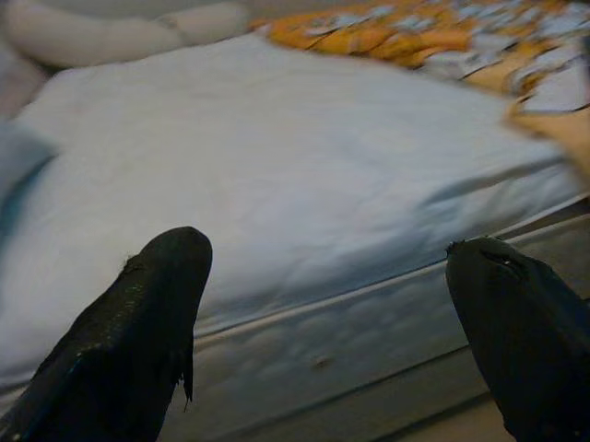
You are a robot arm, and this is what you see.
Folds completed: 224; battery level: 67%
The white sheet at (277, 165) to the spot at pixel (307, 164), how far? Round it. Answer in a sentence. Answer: The white sheet at (277, 165) and the spot at pixel (307, 164) sit about 2 inches from each other.
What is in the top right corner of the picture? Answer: It is a crumpled orange fabric with a white and grey pattern.
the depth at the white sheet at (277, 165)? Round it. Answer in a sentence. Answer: In this image, the depth of the white sheet at (277, 165) is roughly 24 inches.
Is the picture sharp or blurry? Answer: The picture is blurry, with soft edges and little fine detail.
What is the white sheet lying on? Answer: The white sheet is lying on a mattress.
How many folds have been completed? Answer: 224 folds have been completed.
